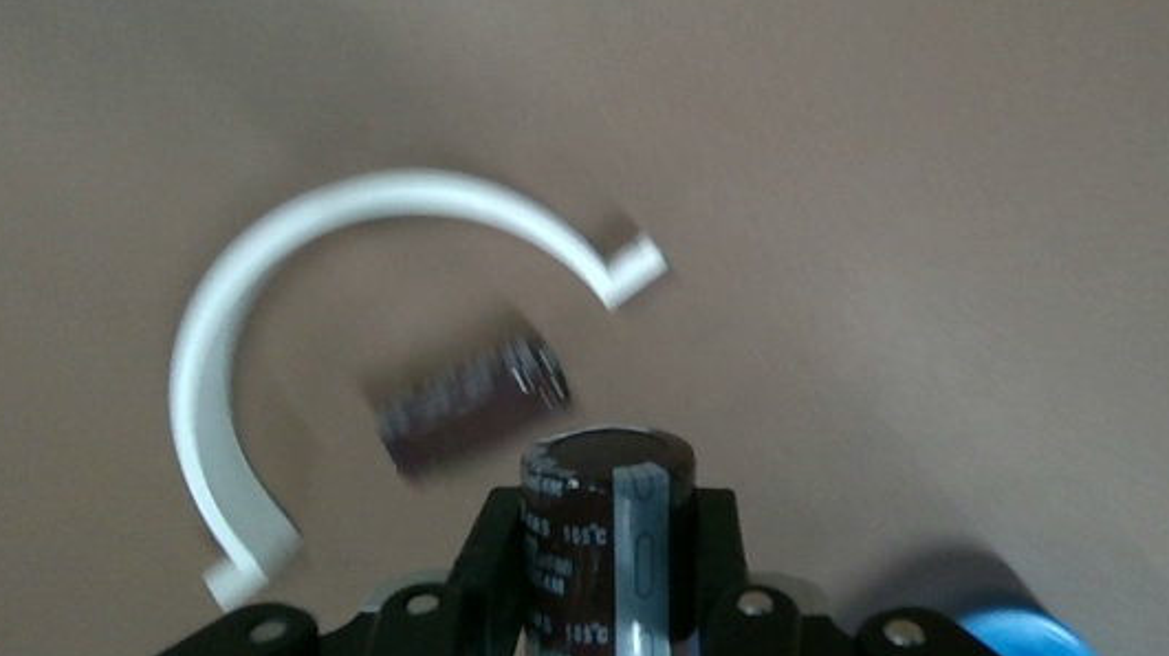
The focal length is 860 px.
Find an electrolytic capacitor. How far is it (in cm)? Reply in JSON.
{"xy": [602, 588], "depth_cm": 13.3}
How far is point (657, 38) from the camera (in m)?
0.298
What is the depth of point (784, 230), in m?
0.313
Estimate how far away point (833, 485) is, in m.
0.332
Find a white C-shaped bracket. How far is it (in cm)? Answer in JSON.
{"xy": [225, 296], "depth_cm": 28.5}
